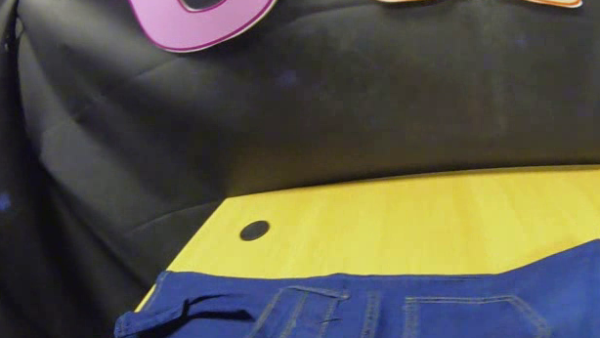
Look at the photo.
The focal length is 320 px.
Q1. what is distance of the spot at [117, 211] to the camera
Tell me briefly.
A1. Depth: 70.2 cm.

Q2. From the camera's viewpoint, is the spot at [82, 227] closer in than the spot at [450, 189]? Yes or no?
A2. no

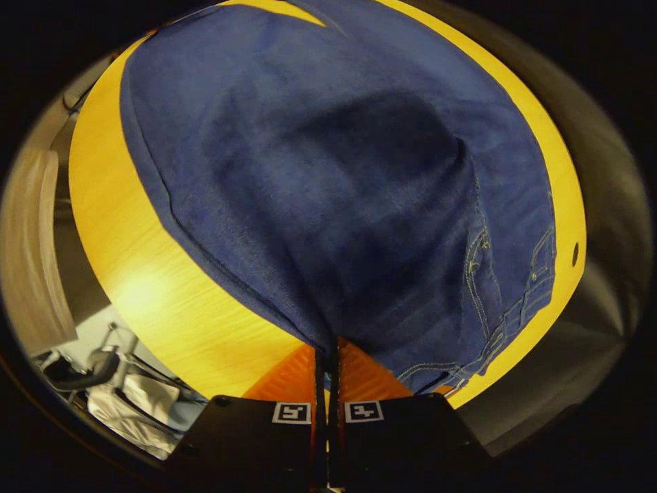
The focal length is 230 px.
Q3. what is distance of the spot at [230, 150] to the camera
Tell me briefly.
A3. Depth: 9.4 cm.

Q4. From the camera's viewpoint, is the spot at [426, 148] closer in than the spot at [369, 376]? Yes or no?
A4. no

